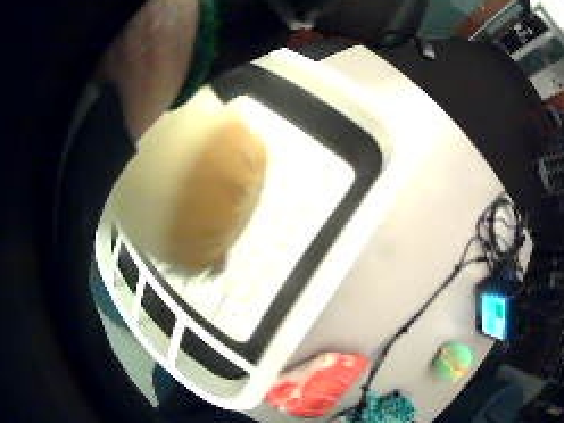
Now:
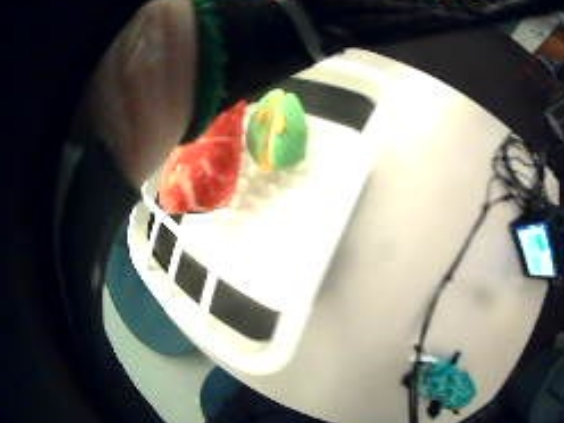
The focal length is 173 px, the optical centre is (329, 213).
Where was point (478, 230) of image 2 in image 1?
[445, 288]
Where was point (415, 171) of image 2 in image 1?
[402, 223]
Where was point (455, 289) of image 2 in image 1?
[409, 341]
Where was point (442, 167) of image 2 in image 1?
[430, 223]
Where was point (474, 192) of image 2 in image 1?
[452, 249]
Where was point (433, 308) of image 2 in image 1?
[384, 355]
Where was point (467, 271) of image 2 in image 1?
[423, 325]
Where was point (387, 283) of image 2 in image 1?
[348, 326]
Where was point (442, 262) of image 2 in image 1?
[404, 314]
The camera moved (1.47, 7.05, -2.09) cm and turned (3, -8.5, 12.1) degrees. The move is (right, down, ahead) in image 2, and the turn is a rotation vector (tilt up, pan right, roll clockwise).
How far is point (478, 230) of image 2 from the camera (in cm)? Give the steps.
In image 1: (445, 288)
Lens distortion: too large to triangulate
Depth ≈ 24.2 cm
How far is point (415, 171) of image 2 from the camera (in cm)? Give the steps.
In image 1: (402, 223)
Lens distortion: too large to triangulate
Depth ≈ 26.4 cm
